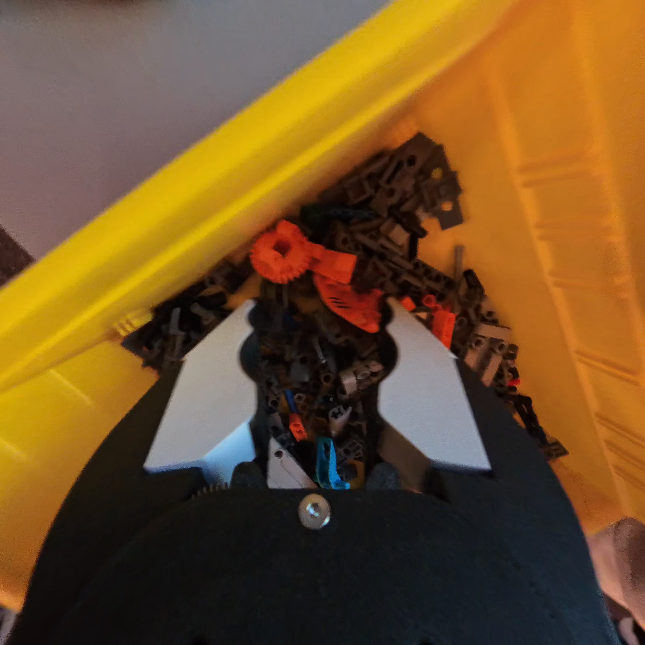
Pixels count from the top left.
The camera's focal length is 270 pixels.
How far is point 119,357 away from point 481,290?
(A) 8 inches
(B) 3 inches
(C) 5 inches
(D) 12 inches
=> (A) 8 inches
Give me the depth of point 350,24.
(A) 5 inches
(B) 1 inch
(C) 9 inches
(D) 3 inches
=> (A) 5 inches
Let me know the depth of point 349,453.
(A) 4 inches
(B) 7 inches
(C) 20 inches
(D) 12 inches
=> (B) 7 inches
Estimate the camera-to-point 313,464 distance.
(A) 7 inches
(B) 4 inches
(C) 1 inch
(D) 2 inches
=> (A) 7 inches
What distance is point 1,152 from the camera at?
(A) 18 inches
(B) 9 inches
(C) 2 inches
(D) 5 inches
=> (D) 5 inches
